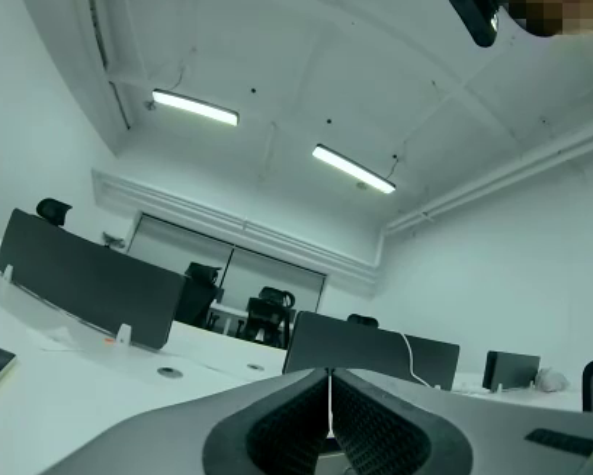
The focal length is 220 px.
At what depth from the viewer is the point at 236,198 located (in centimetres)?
373.5

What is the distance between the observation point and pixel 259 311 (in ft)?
9.12

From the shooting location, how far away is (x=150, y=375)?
16.32 inches

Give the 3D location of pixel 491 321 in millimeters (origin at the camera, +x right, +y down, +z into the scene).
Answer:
(2068, 861, 1679)

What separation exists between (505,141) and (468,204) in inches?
40.62

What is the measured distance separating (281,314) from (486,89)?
352.0cm

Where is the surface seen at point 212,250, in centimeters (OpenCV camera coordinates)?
(-143.4, 20.6, 371.1)

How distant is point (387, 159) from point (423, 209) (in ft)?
3.03

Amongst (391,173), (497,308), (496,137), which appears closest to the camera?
(497,308)

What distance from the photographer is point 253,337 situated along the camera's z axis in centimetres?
265.1

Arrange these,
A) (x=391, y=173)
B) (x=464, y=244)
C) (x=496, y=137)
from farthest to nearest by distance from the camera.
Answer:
(x=391, y=173)
(x=464, y=244)
(x=496, y=137)

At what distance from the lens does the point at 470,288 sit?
83.12 inches

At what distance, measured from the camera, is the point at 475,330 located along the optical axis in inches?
71.39

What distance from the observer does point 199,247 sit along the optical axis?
3.68 m

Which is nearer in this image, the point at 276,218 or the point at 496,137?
the point at 496,137

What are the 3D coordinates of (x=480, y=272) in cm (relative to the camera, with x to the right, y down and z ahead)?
(217.8, 36.9, 205.4)

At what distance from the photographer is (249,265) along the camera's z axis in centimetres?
378.1

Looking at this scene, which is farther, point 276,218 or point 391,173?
point 276,218

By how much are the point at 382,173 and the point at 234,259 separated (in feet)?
9.29

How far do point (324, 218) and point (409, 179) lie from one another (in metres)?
1.62

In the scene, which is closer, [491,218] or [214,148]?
[491,218]

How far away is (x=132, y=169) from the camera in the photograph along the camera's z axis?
3373mm

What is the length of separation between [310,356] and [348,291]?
3467mm
